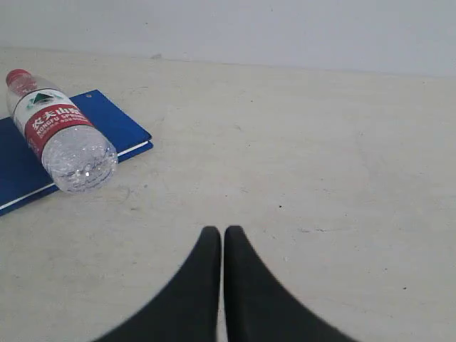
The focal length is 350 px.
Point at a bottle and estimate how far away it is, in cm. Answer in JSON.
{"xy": [63, 133], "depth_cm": 32.1}
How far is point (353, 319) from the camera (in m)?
0.27
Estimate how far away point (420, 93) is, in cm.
56.4
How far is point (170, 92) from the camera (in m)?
0.57
